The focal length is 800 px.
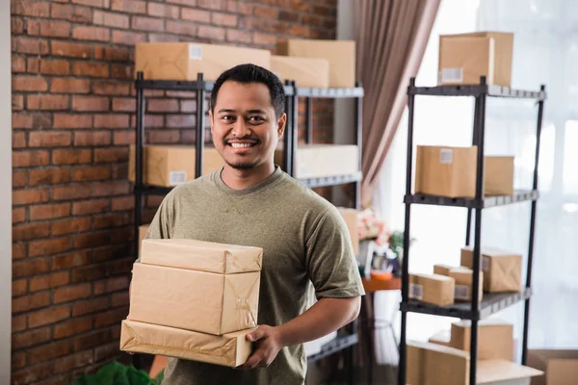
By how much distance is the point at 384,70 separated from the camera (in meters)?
4.86

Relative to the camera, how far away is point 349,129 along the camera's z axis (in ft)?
17.0

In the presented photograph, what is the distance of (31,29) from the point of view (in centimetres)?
303

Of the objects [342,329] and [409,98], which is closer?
[409,98]

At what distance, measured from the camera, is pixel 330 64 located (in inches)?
163

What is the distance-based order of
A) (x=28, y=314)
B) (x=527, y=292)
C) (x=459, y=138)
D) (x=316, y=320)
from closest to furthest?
(x=316, y=320)
(x=28, y=314)
(x=527, y=292)
(x=459, y=138)

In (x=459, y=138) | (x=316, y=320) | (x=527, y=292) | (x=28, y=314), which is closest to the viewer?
(x=316, y=320)

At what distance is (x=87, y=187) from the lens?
3.35m

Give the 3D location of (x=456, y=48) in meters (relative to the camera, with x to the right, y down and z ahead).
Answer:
(0.73, -0.63, 3.50)

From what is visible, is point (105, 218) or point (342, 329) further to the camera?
point (342, 329)

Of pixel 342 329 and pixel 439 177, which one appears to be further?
pixel 342 329

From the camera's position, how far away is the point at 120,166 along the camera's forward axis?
3521 millimetres

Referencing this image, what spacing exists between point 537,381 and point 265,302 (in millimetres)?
3133

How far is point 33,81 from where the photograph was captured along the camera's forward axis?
306 centimetres

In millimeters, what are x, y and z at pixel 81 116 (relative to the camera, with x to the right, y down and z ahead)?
(-853, -311, 3295)

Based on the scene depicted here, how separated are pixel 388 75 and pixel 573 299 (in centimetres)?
168

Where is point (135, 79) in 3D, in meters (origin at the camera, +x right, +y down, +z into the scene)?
(-0.66, -0.49, 3.45)

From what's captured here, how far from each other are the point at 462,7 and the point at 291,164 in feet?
5.49

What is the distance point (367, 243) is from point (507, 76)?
1.15m

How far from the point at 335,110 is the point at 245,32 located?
1.09m

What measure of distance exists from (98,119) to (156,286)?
5.83ft

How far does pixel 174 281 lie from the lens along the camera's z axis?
5.73ft

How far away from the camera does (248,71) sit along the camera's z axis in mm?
1798
